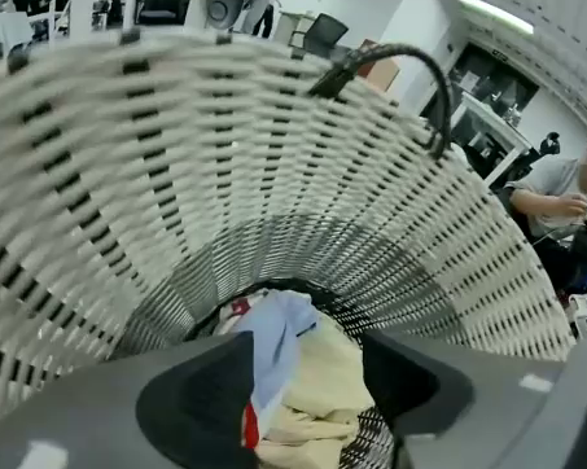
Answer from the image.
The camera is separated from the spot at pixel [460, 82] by 2.87 metres.
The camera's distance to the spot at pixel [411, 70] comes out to 2.66 metres.
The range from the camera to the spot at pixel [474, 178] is 0.15 metres.
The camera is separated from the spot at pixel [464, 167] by 0.16 metres.
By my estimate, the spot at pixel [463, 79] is 2.80 metres from the camera.
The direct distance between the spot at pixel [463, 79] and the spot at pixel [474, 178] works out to 5.70 metres.
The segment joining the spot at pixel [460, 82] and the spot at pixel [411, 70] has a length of 1.67 metres.
